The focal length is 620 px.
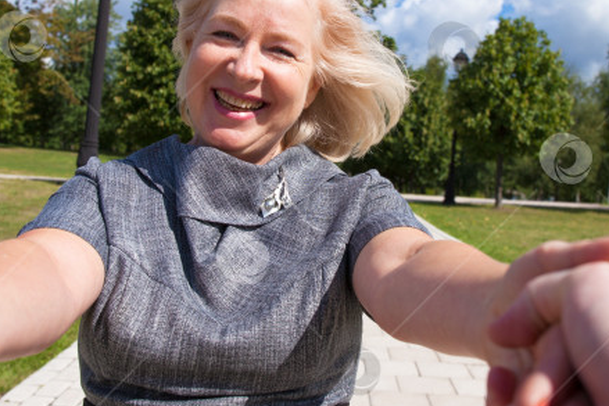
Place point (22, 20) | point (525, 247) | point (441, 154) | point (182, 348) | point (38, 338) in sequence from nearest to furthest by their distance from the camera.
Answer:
point (38, 338), point (182, 348), point (22, 20), point (525, 247), point (441, 154)

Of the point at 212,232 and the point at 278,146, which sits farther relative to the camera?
the point at 278,146

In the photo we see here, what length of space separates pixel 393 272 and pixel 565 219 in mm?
21364

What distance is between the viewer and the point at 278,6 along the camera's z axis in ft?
5.69

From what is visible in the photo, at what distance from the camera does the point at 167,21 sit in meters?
20.1

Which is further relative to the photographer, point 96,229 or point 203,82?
point 203,82

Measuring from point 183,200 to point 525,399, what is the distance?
113 centimetres

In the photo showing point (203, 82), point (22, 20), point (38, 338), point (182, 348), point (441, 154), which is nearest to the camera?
point (38, 338)

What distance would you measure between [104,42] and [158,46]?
1451 centimetres

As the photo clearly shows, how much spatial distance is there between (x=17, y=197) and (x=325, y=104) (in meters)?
17.2

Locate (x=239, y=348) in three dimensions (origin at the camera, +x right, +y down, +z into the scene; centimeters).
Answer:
(-14, 32, 139)

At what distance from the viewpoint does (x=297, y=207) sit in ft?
5.46

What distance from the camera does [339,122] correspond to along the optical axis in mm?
2090

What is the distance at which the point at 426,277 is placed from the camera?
1168 mm

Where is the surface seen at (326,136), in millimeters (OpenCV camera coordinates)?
(77, -229, 2105)

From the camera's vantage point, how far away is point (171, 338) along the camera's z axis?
1.39m

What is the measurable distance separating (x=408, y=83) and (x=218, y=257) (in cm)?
116

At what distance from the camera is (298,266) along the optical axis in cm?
153

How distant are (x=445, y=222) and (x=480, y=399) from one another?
12250 millimetres

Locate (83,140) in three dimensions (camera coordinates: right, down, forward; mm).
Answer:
(-2469, -706, 6969)

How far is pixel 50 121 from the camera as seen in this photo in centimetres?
5544

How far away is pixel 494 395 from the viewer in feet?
2.42

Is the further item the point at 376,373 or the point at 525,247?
the point at 525,247
